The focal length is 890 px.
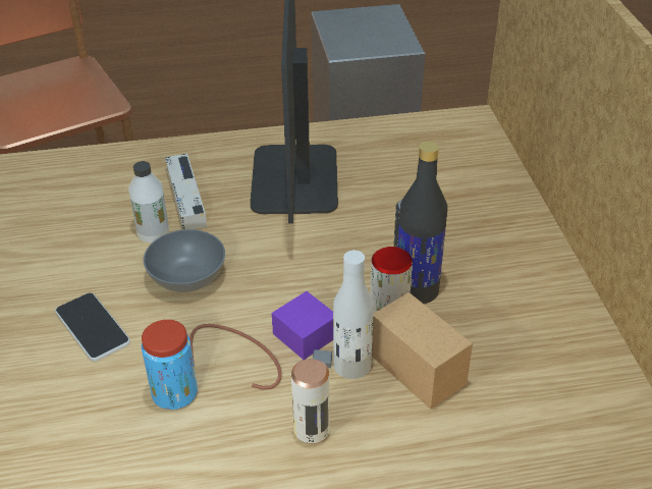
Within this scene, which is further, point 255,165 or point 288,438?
point 255,165

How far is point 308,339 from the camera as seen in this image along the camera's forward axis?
4.628 feet

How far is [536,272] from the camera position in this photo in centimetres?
158.3

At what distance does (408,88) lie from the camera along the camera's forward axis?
2.713 metres

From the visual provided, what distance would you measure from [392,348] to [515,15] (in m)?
0.781

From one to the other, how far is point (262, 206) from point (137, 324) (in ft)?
1.172

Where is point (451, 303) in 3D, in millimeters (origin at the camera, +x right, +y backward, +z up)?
(216, -1527, -100)

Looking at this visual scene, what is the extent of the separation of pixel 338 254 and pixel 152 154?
0.496 metres

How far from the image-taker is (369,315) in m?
1.324

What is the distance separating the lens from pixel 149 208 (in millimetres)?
1600

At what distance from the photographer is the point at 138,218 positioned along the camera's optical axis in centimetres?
162.1

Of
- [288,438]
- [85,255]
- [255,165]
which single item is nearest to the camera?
[288,438]

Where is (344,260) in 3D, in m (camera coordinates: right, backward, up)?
(0.027, -1.268, -0.022)

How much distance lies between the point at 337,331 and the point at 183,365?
0.233m

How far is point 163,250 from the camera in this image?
62.66 inches

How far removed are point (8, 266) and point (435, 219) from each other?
2.529ft

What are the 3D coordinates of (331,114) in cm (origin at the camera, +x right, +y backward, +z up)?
(1.7, -272.9, 39.7)

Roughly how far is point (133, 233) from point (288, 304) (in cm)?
38.5

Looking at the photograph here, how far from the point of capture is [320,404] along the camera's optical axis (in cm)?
125.3

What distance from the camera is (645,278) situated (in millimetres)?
1362

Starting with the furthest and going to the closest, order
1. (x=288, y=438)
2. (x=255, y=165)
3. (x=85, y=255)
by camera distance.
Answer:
1. (x=255, y=165)
2. (x=85, y=255)
3. (x=288, y=438)

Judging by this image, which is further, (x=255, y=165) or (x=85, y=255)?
(x=255, y=165)
